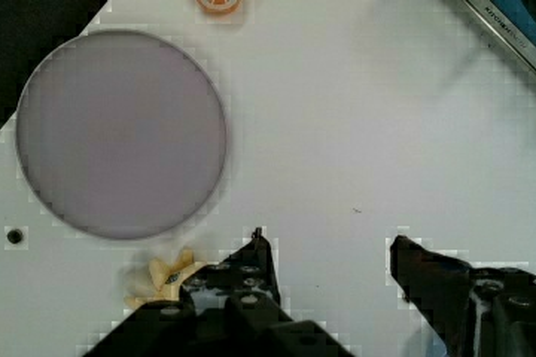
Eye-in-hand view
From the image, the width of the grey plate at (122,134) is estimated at 224 millimetres.
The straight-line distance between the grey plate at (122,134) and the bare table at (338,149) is 241 millimetres.
